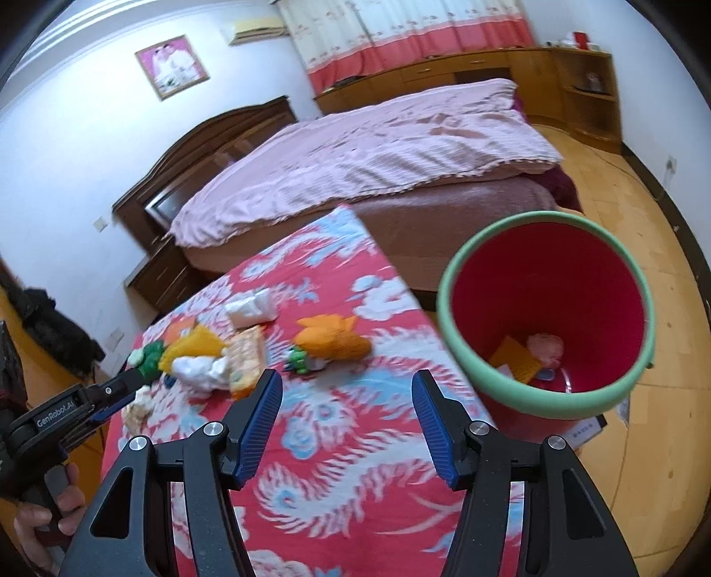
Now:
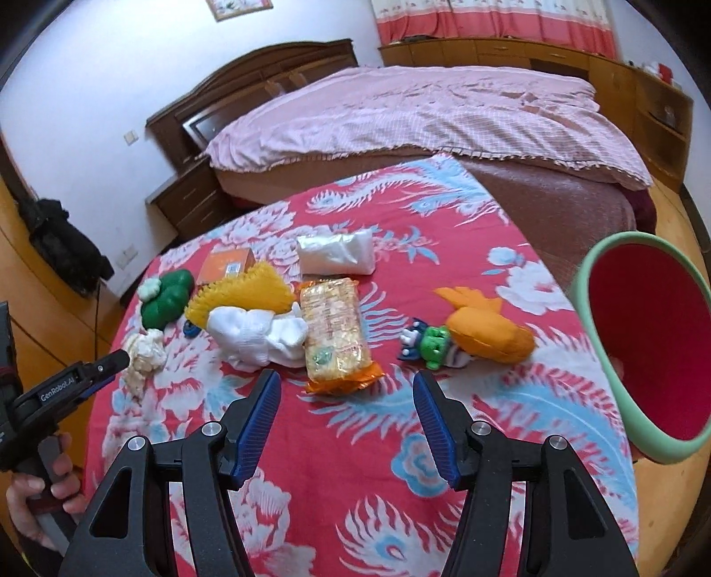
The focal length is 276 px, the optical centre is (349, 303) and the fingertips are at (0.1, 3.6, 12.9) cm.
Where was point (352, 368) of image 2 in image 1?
[252, 381]
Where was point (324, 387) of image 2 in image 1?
[239, 396]
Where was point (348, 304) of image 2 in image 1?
[253, 342]
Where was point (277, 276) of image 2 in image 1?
[215, 332]
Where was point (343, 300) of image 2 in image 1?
[251, 340]
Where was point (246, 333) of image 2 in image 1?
[194, 371]
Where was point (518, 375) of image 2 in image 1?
[363, 367]
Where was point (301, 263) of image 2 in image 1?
[232, 322]
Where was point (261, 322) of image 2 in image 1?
[202, 362]
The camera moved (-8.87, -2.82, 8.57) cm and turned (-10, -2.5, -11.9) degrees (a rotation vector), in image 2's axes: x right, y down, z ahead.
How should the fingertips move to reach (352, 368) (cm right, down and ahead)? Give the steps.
Match in image 1: (252, 381)
Lens distortion: too large to triangulate
Depth ≈ 16.0 cm
Right of the camera = (x - centre x) * depth / focal length = (352 - 349) * 16.0 / 276 = 0.2 cm
Down from the camera = (y - centre y) * depth / focal length = (368 - 303) * 16.0 / 276 = 3.8 cm
Offset = (right, down, depth) - fingertips = (0.2, 3.8, 16.0) - (0.1, 3.6, 12.9) = (0.1, 0.2, 3.1) cm
Would the fingertips close on that exact spot? no
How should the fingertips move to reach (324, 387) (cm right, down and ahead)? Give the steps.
Match in image 1: (239, 396)
Lens distortion: too large to triangulate
Depth ≈ 16.3 cm
Right of the camera ≈ -1.6 cm
Down from the camera ≈ 5.1 cm
Offset = (right, down, depth) - fingertips = (-1.6, 5.1, 16.3) - (0.1, 3.6, 12.9) = (-1.7, 1.5, 3.4) cm
Would the fingertips close on that exact spot? no
